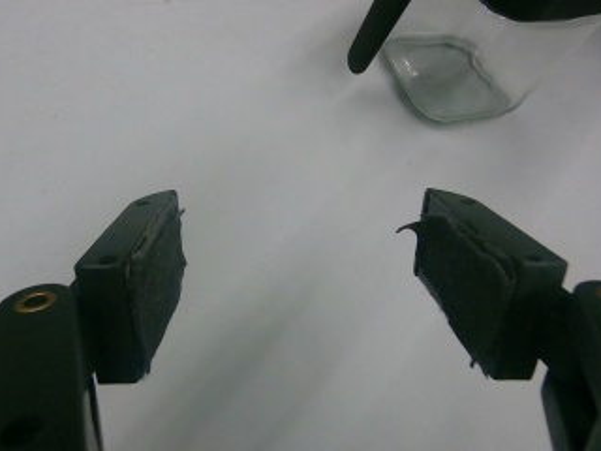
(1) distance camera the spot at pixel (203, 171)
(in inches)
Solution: I'd estimate 7.3 in.
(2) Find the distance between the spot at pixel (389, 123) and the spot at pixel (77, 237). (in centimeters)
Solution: It comes to 16.4 cm.
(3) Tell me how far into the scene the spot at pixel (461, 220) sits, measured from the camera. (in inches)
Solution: I'd estimate 3.5 in.
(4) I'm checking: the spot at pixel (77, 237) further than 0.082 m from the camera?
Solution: Yes
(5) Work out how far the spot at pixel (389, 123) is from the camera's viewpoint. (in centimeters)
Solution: 22.4 cm, roughly.
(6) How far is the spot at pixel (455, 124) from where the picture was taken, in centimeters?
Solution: Looks like 23.4 cm.
